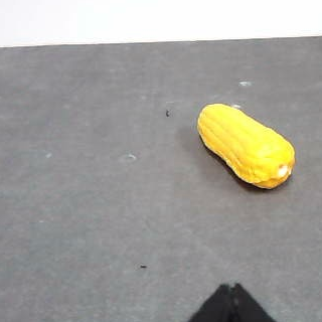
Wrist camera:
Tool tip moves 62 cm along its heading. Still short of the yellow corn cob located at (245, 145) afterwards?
no
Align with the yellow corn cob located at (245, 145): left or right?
right
